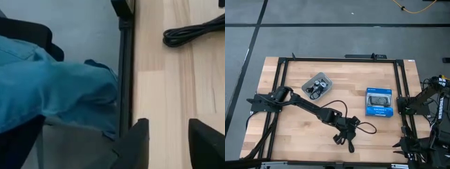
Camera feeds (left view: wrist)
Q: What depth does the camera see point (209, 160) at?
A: 2.9 inches
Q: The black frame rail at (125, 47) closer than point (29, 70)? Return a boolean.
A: True
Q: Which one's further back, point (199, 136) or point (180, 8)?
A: Point (180, 8)
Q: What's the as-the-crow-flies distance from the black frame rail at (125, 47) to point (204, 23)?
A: 5.2 inches
